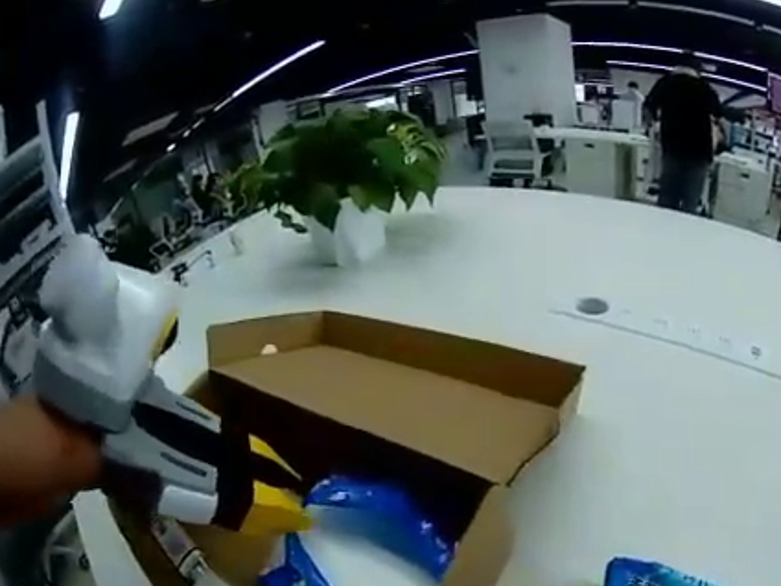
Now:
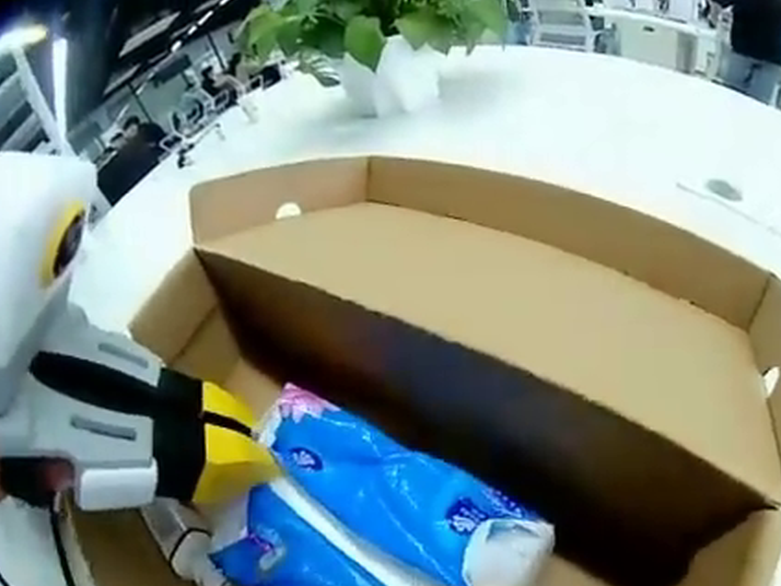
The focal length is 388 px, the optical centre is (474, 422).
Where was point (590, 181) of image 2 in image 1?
[481, 319]
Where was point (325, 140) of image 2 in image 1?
[297, 284]
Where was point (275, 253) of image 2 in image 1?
[262, 379]
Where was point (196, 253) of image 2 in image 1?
[210, 373]
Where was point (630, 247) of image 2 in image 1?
[485, 368]
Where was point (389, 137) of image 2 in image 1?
[345, 284]
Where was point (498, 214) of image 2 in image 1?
[404, 354]
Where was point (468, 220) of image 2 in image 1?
[387, 358]
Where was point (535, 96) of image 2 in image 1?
[459, 244]
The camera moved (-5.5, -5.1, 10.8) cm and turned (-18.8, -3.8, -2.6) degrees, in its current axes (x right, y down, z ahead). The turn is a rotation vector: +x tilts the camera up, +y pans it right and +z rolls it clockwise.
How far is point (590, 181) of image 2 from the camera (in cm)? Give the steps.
Match in image 1: (481, 319)
Lens distortion: too large to triangulate
Depth ≈ 27.6 cm
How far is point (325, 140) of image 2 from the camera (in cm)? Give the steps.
Match in image 1: (297, 284)
Lens distortion: too large to triangulate
Depth ≈ 41.5 cm
